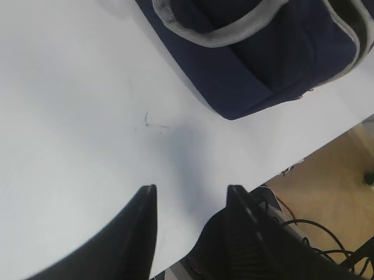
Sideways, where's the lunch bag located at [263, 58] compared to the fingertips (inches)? right by 2.4
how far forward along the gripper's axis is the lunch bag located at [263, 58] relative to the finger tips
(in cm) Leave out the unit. 15.5
